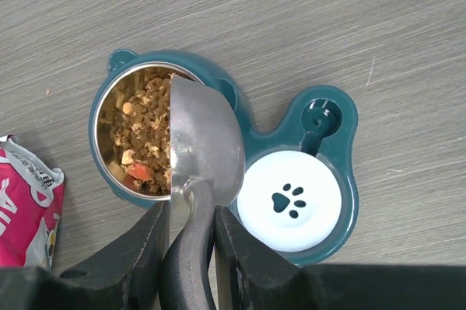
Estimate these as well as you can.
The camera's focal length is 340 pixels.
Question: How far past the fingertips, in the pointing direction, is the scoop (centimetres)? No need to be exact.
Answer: 3 cm

